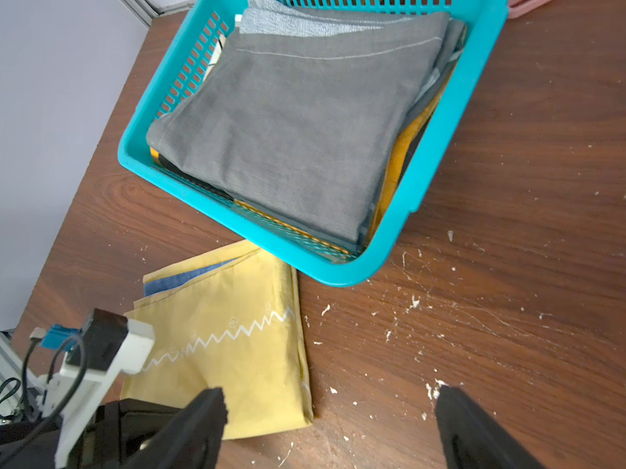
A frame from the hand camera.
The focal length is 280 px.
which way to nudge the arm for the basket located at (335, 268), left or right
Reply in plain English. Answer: Pretty sure it's right.
